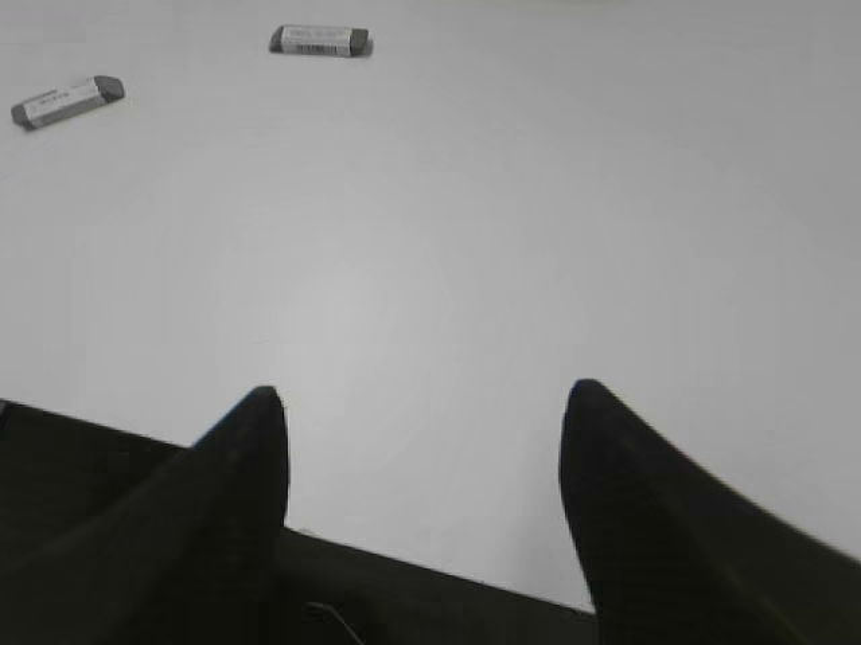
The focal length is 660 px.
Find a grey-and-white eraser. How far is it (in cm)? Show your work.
Location: (291, 39)
Endpoints: (272, 37), (366, 43)
Span in the image = √((366 - 272)² + (43 - 37)²) = 94 px
Actual span ≈ 6.0 cm
Depth = focal length × actual span / span in the image = 660 × 6.0 / 94 = 42.1 cm
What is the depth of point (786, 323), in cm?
33.5
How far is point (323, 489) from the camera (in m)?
0.313
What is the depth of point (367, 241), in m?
0.365
